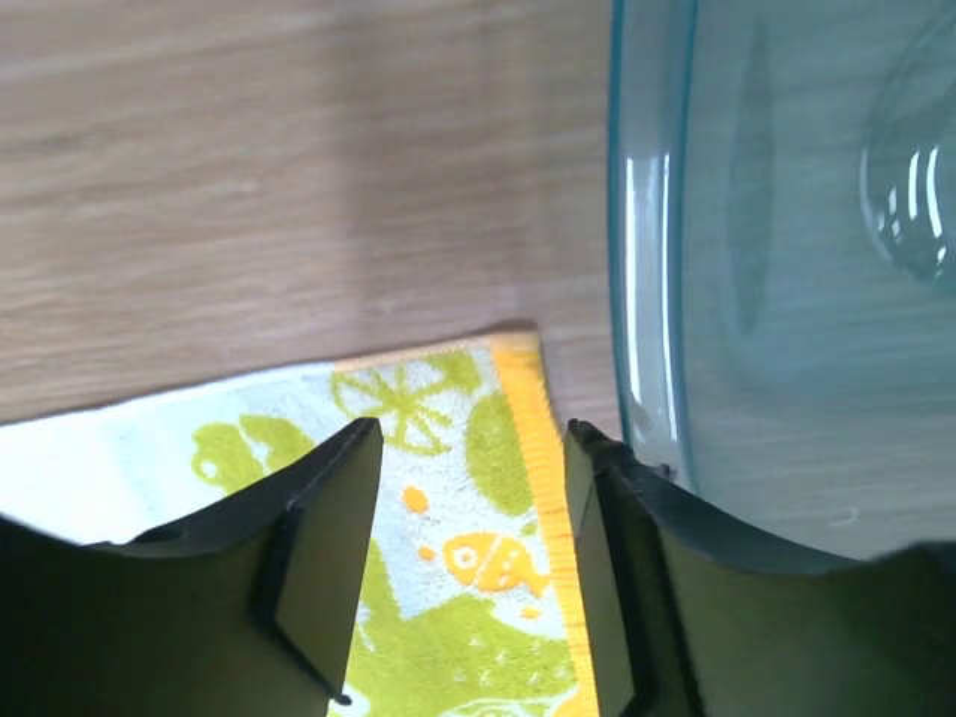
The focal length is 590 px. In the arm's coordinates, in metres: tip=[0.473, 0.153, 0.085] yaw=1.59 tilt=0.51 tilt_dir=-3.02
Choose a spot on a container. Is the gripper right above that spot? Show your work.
Container: pixel (777, 269)
Going straight down, the gripper lands at: (483, 343)
Gap right in the image ≈ 0.099 m
Gap up in the image ≈ 0.029 m
Image right, in the arm's axes = (cos(yaw), sin(yaw)) = (cos(1.59), sin(1.59)) = (-0.019, 1.000)
Image up, in the arm's axes = (-sin(yaw), cos(yaw)) = (-1.000, -0.019)
Move = gap right × image right + gap up × image up = 0.099 × (-0.019, 1.000) + 0.029 × (-1.000, -0.019) = (-0.031, 0.098) m
New position = tip + move = (0.473, 0.153) + (-0.031, 0.098) = (0.442, 0.251) m
Distance to move = √((-0.031)² + 0.098²) = 0.103 m
Lined up (within 0.02 m)? 0.103 ≥ 0.02, so no
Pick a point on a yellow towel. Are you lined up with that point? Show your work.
Yellow towel: pixel (424, 396)
Going straight down, the gripper lands at: (483, 343)
Gap right in the image ≈ -0.021 m
Gap up in the image ≈ -0.022 m
Image right, in the arm's axes = (cos(yaw), sin(yaw)) = (cos(1.59), sin(1.59)) = (-0.019, 1.000)
Image up, in the arm's axes = (-sin(yaw), cos(yaw)) = (-1.000, -0.019)
Move = gap right × image right + gap up × image up = -0.021 × (-0.019, 1.000) + (-0.022) × (-1.000, -0.019) = (0.022, -0.021) m
New position = tip + move = (0.473, 0.153) + (0.022, -0.021) = (0.495, 0.132) m
Distance to move = √(0.022² + (-0.021)²) = 0.030 m
Lined up (within 0.02 m)? 0.030 ≥ 0.02, so no
